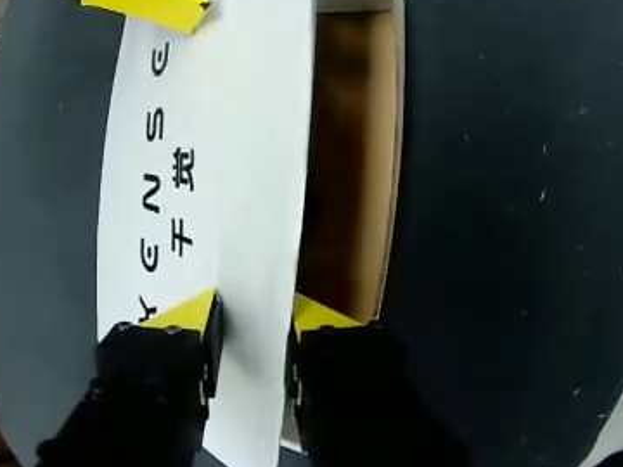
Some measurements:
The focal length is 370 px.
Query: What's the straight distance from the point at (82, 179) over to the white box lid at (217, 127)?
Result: 18.6 cm.
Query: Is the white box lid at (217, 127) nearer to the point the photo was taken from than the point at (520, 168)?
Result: Yes.
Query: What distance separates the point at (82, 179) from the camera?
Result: 22.7 cm.
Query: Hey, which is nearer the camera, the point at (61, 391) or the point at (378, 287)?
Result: The point at (378, 287).
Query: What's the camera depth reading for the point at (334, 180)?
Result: 15.5 cm.
